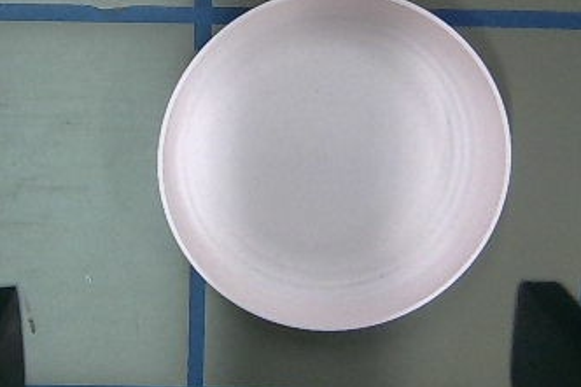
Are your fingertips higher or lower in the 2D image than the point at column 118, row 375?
higher
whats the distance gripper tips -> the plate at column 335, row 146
~32.8 centimeters
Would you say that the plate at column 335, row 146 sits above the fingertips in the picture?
yes
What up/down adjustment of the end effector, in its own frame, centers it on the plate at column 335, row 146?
down 5.0 centimeters
